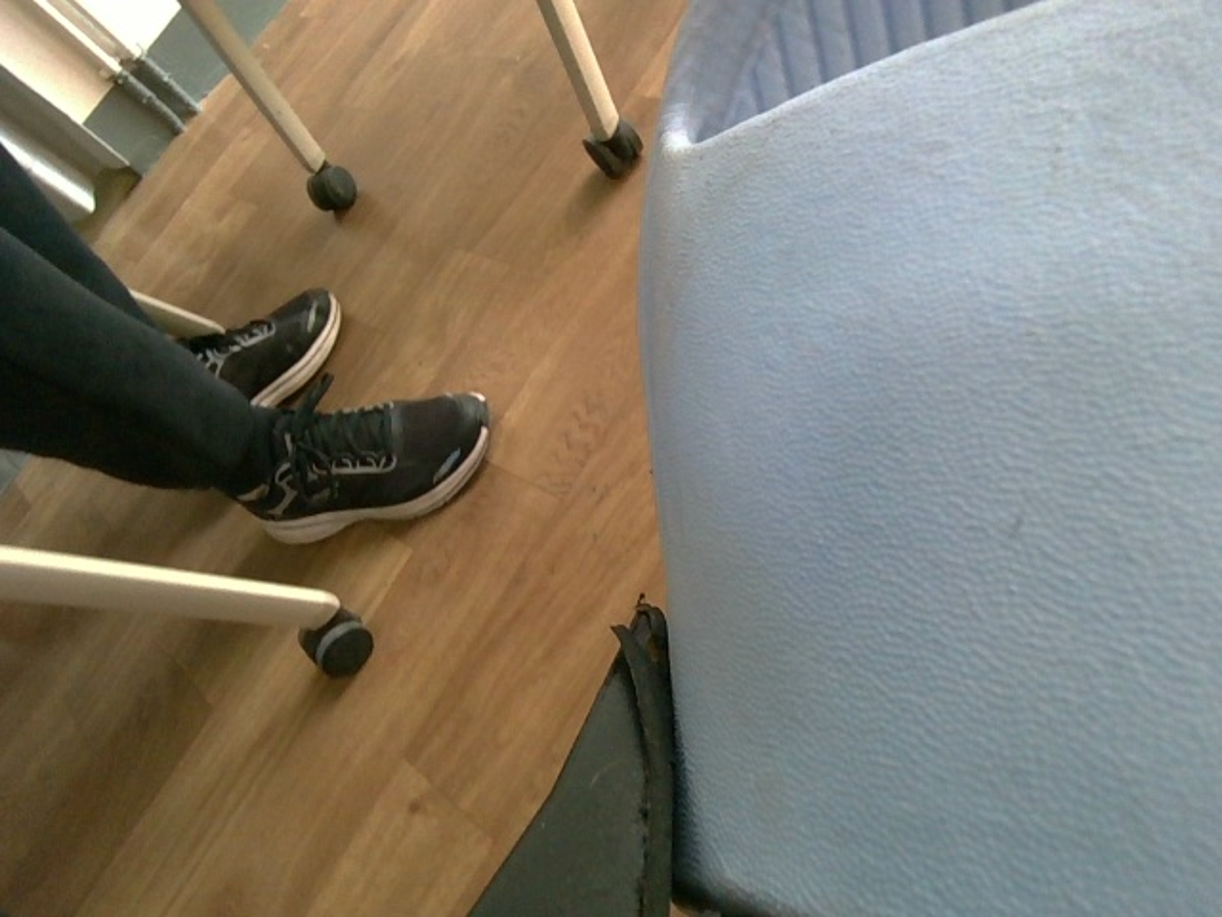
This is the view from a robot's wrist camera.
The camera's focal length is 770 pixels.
To fit around the caster wheel @ 340,644, the fingers should spread 5 centimeters.
Seen from the camera, the wheeled stand leg @ 613,144 lies at a depth of 73 centimeters.
Along the camera's viewing axis, the caster wheel @ 340,644 is 64 centimeters out.
